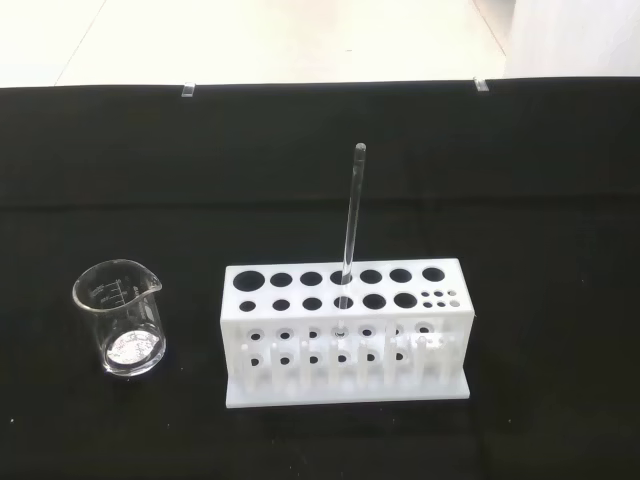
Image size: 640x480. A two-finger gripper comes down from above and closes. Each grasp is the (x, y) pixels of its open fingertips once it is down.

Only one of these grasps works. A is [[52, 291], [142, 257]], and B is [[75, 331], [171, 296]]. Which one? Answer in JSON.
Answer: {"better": "B", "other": "misses"}

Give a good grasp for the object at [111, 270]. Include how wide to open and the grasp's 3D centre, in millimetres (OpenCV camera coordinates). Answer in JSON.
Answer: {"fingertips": [[71, 320], [167, 289]], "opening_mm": 90, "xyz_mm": [-194, 62, 589]}

